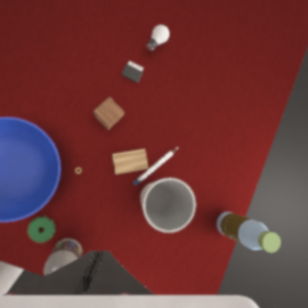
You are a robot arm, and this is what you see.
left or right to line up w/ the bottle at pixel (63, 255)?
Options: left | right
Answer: left
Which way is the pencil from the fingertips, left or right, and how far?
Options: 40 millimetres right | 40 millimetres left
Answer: 40 millimetres right
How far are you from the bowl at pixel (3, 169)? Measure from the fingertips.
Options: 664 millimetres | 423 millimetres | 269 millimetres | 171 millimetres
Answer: 423 millimetres
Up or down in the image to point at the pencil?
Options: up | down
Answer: up
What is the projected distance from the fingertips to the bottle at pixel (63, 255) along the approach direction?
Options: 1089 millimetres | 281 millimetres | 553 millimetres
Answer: 281 millimetres
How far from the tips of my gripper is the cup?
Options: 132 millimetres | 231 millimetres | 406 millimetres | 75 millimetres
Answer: 406 millimetres
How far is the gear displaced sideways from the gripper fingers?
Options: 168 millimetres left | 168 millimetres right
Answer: 168 millimetres left
